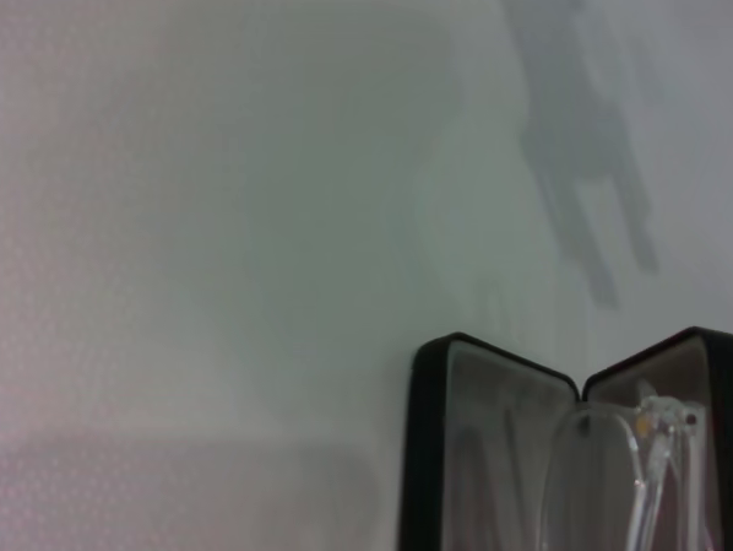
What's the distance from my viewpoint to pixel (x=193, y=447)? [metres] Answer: 0.172 m
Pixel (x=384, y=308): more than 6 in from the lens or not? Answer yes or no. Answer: yes
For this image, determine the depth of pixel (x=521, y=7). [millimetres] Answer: 325 mm
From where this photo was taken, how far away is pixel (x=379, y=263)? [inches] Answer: 8.9 in
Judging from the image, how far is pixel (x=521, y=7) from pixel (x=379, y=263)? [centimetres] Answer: 16.2 cm
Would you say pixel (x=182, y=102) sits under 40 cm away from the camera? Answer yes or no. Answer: yes
